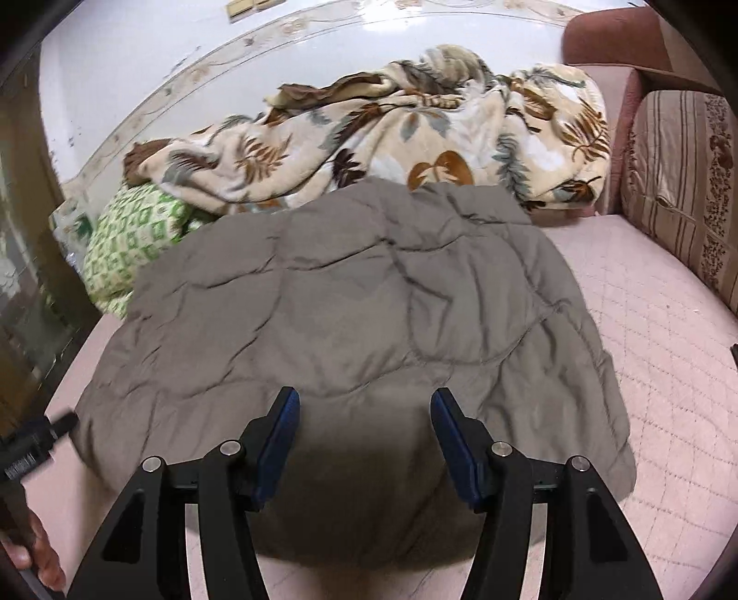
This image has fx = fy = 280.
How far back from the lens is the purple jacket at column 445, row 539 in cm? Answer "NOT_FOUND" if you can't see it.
NOT_FOUND

From the spot at column 401, row 119, how far is the leaf-print blanket at column 392, row 134 in cm? Answer "NOT_FOUND" if you can't see it.
About 4.1 cm

Give me the range from the camera to the spot at column 574, row 202. Give it in cm.
About 34.0 cm

Quick one: the grey quilted jacket at column 351, row 314 or the spot at column 497, row 363, which is farther out from the camera? Answer "NOT_FOUND" if you can't see it.
The grey quilted jacket at column 351, row 314

